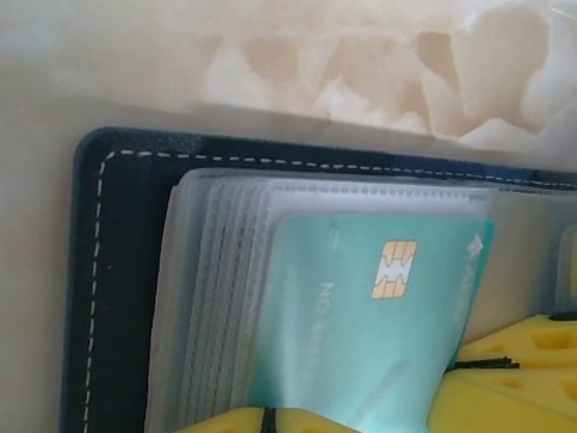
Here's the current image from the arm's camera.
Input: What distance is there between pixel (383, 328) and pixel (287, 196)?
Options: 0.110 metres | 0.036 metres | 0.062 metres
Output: 0.036 metres
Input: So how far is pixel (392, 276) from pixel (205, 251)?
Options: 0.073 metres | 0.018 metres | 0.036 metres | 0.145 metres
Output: 0.036 metres
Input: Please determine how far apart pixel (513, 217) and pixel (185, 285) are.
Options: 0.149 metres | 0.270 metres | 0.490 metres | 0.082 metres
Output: 0.082 metres
